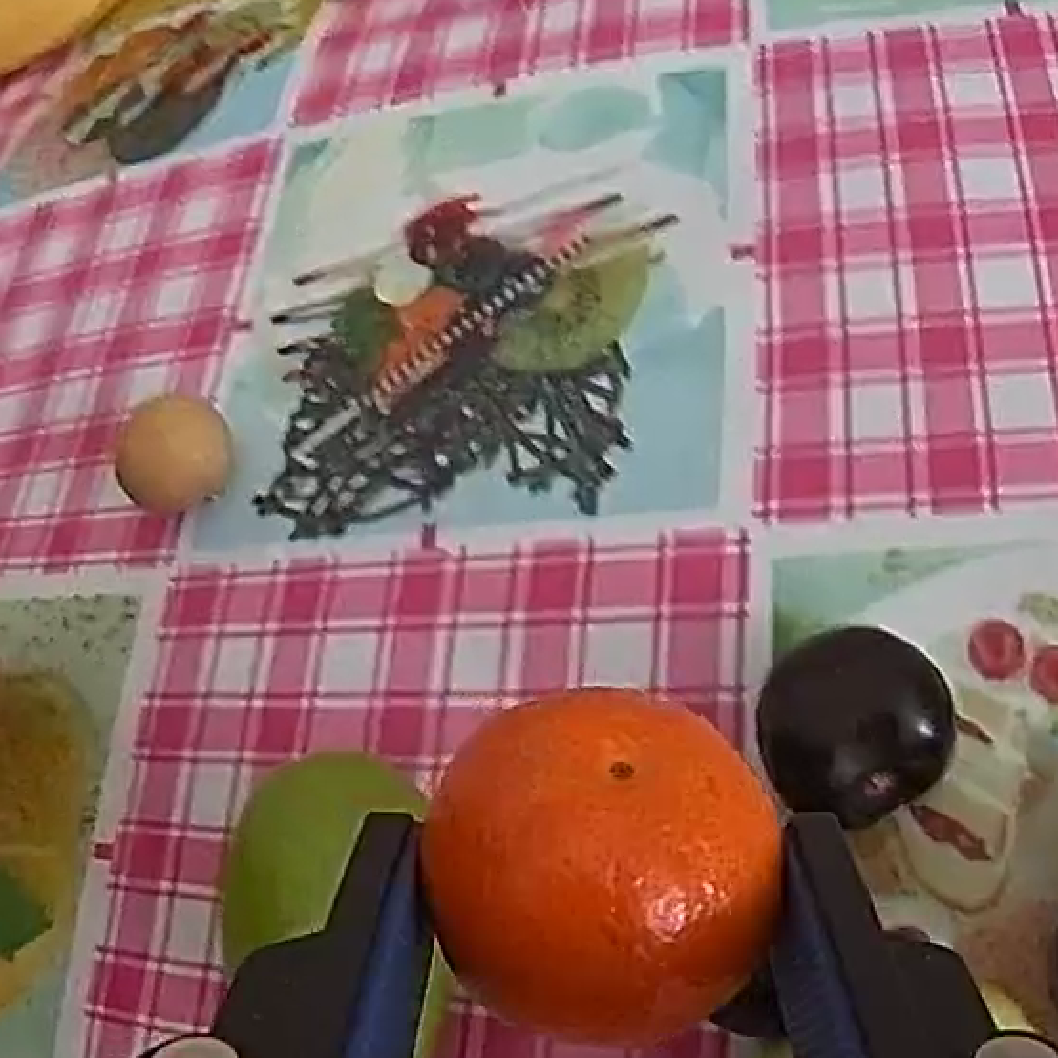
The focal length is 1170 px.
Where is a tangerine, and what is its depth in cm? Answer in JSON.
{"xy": [598, 841], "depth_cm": 10.5}
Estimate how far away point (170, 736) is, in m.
0.22
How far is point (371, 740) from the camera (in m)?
0.21
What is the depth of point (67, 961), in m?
0.21
